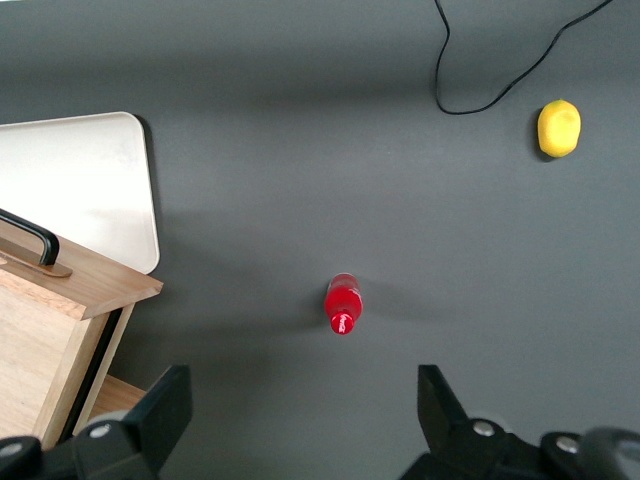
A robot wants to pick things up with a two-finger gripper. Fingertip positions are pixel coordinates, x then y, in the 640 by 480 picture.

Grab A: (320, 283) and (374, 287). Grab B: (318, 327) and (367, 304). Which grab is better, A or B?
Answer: B

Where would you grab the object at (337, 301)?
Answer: [[321, 306], [367, 317]]

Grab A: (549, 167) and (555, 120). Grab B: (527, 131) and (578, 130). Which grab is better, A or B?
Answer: B

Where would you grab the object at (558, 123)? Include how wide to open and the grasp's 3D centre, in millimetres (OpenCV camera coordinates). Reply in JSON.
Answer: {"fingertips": [[550, 100], [553, 160]], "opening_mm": 90, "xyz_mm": [345, -167, 582]}

